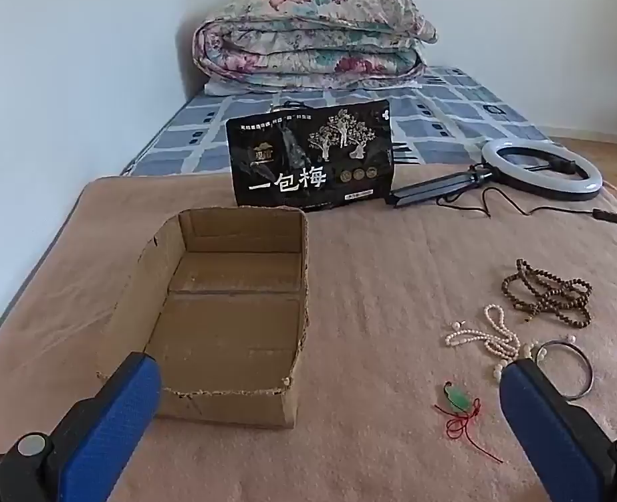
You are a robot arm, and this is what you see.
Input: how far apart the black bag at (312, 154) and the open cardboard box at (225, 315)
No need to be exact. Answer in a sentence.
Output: As the crow flies, the black bag at (312, 154) to the open cardboard box at (225, 315) is 26cm.
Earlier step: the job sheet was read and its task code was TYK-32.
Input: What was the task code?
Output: TYK-32
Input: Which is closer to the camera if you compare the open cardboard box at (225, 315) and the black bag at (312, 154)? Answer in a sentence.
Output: Checking the open cardboard box at (225, 315) against the black bag at (312, 154), the one with less depth is the open cardboard box.
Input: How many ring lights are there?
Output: One
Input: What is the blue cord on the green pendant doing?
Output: The cord is red, not blue; it lies on the blanket
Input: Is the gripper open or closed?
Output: The gripper is open.
